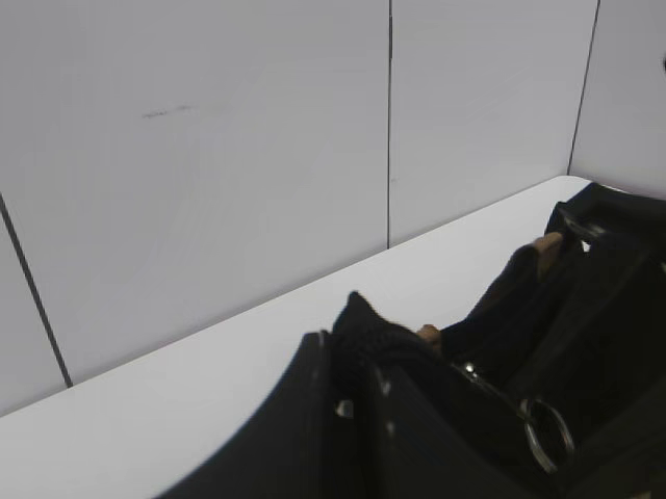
Q1. Tell me the distance between the camera and the grey panelled wall at <209, 156>. (in inches)
A1. 20.4

Q2. Distance of the grey panelled wall at <209, 156> relative to pixel <231, 75>? (in inches)
A2. 3.3

Q3. Measure how far pixel <481, 155> and pixel <157, 393> are from each other. (in inches)
A3. 21.4

